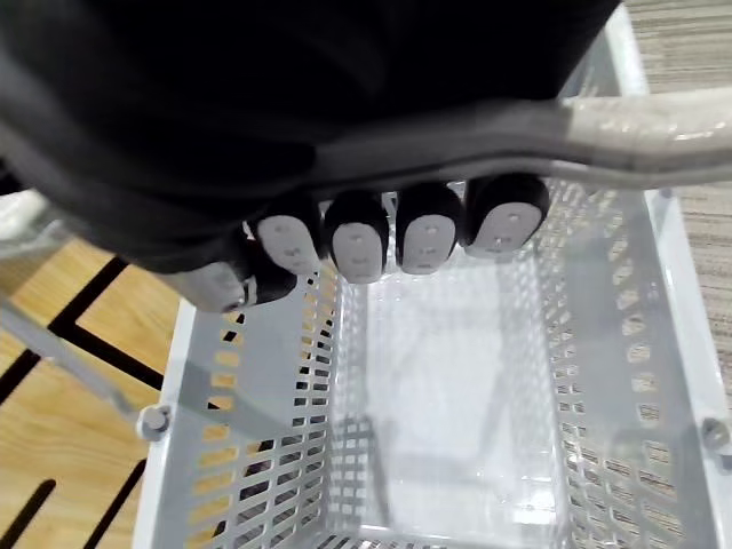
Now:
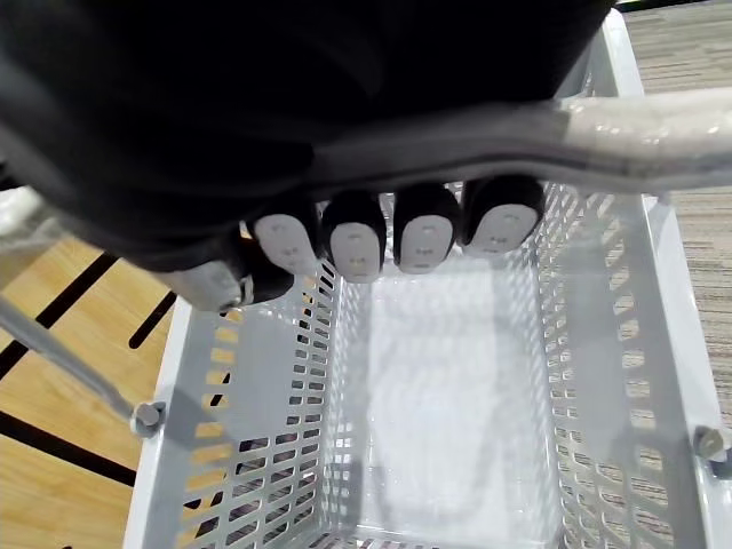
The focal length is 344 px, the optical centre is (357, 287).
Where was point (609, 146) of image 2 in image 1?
on the gripper
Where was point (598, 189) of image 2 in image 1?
on the gripper
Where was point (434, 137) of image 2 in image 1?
on the gripper
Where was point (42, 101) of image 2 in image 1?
on the gripper
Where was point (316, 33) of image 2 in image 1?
on the gripper
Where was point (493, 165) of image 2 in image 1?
on the gripper
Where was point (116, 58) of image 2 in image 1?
on the gripper
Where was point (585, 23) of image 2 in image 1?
on the gripper
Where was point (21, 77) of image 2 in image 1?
on the gripper
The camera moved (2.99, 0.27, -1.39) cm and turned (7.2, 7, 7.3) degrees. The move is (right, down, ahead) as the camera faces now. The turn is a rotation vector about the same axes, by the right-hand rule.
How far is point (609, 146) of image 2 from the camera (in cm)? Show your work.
Match in image 1: it moves with the camera, so can't triangulate
Depth by eye ≈ 6.2 cm
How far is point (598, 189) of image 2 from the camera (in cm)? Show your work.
Match in image 1: it moves with the camera, so can't triangulate
Depth by eye ≈ 7.0 cm
